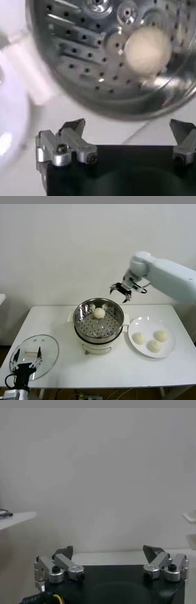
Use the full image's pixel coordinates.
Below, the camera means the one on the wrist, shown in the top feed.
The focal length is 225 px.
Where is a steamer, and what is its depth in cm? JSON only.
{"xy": [129, 19], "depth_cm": 35.3}
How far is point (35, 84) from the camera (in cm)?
26.6
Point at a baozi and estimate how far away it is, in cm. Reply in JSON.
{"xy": [147, 51], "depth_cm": 32.9}
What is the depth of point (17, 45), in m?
0.251
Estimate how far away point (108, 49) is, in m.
0.352
